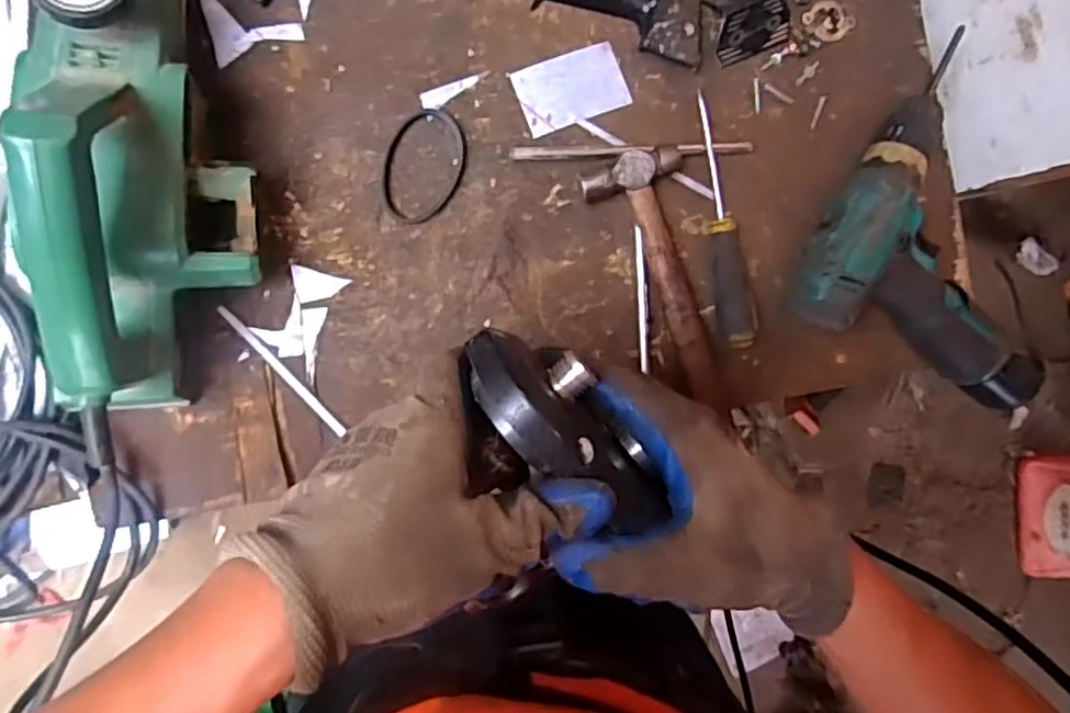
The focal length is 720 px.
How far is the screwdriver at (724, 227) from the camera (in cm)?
54.1
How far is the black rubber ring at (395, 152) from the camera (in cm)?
51.4
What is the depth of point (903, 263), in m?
0.527
